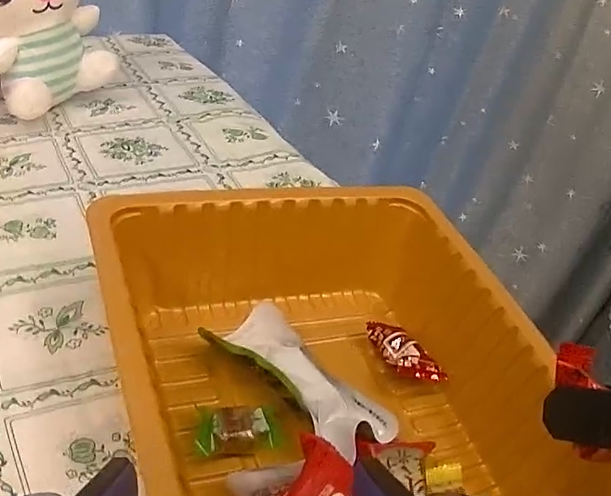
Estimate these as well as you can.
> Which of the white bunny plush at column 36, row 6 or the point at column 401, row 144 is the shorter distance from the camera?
white bunny plush at column 36, row 6
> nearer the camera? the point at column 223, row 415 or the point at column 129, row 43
point at column 223, row 415
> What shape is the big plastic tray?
Rectangular with rounded corners.
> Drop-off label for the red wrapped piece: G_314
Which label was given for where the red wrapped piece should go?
The red wrapped piece should go to G_314.
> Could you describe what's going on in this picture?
An orange-brown plastic tray holding a few wrapped items, in red, green and clear wrappers, sits in front of the camera. Beside it is a surface covered with a white cloth with green plant patterns, where a plush toy in a striped outfit sits. A blue curtain with silvery stars hangs behind, and dark gripper parts show at the edges.
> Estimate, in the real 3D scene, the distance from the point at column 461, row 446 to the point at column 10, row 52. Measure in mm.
442
